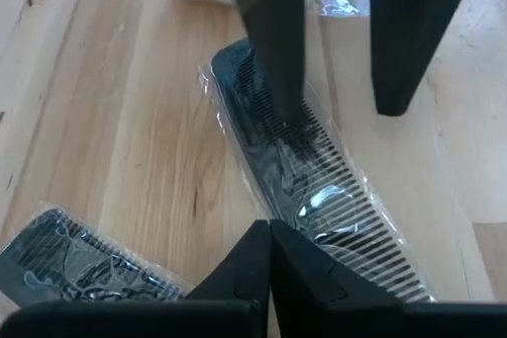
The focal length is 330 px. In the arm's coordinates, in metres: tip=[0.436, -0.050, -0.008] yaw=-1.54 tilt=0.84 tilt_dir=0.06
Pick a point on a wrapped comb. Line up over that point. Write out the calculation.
Wrapped comb: pixel (310, 184)
Where the gripper would land: (272, 236)
Error right in the image ~ 0.015 m
Error up in the image ~ 0.019 m
Image right, in the arm's axes = (cos(yaw), sin(yaw)) = (cos(-1.54), sin(-1.54)) = (0.031, -1.000)
Image up, in the arm's axes = (-sin(yaw), cos(yaw)) = (1.000, 0.031)
Move = error right * image right + error up * image up = 0.015 * (0.031, -1.000) + 0.019 * (1.000, 0.031) = (0.019, -0.014) m
Goal = tip + move = (0.436, -0.050) + (0.019, -0.014) = (0.455, -0.064) m
Distance to move = sqrt(0.019**2 + (-0.014)**2) = 0.024 m
Lined up to begin with (within 0.02 m)? 0.024 >= 0.02, so no
